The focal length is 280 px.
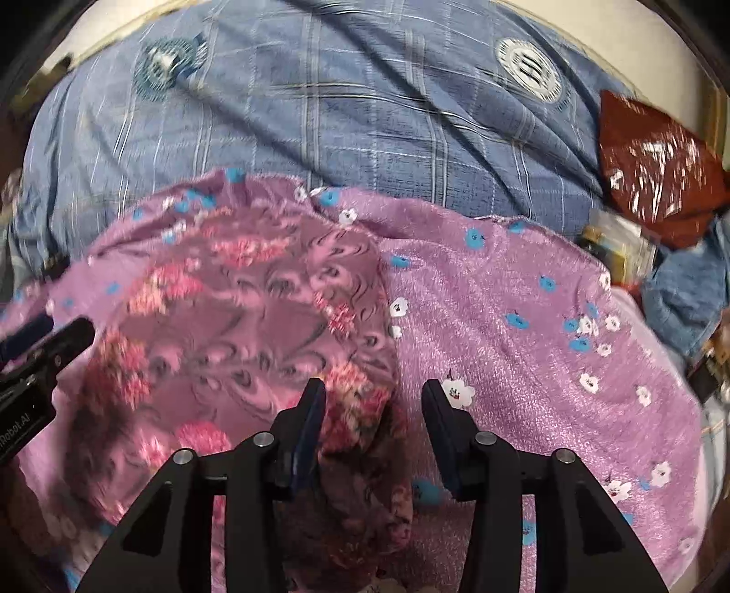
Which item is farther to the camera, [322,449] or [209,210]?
[209,210]

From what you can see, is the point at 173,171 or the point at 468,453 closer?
the point at 468,453

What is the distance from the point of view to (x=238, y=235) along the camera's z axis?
9.68 inches

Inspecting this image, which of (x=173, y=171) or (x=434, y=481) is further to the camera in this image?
(x=173, y=171)

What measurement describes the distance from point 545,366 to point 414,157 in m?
0.29

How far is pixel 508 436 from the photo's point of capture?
0.504ft

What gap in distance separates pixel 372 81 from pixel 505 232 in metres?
0.27

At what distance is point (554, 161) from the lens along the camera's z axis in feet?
1.07

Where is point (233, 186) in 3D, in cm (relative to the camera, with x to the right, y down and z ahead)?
(-17.6, -16.3, 30.5)

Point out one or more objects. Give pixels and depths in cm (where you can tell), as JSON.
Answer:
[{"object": "fluffy lilac blanket", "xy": [525, 319], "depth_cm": 24.7}, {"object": "small mauve garment", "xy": [251, 297], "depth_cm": 18.1}, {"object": "blue checked bed cover", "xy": [342, 114], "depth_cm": 29.8}, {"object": "shiny red-brown plastic bag", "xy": [653, 164]}]

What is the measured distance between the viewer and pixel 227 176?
299 mm

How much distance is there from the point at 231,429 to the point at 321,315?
0.09m

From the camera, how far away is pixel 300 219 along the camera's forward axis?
27.1 cm

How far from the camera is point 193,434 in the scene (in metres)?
0.11

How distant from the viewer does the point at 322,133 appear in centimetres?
30.6

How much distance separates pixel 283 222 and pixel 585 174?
1.593 ft

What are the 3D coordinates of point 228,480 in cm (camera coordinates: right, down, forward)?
(-3.6, 4.4, 5.6)

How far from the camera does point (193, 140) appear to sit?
0.942 feet
